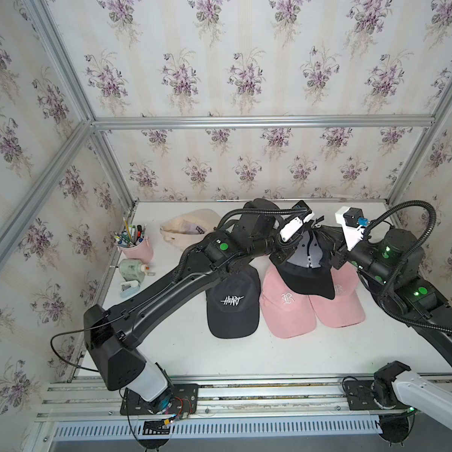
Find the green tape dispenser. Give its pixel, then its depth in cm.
(131, 269), 92.5 cm
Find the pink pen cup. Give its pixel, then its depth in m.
(132, 241), 0.991 m
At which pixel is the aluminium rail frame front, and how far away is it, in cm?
(262, 408), 74.2 cm
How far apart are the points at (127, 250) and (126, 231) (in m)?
0.072
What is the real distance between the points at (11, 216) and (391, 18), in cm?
112.3
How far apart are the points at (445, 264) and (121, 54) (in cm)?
125.8
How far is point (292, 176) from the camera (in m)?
1.201
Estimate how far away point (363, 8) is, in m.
0.758
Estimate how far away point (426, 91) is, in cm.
92.0
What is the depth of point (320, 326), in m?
0.884
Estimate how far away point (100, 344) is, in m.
0.452
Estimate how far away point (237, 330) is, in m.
0.877
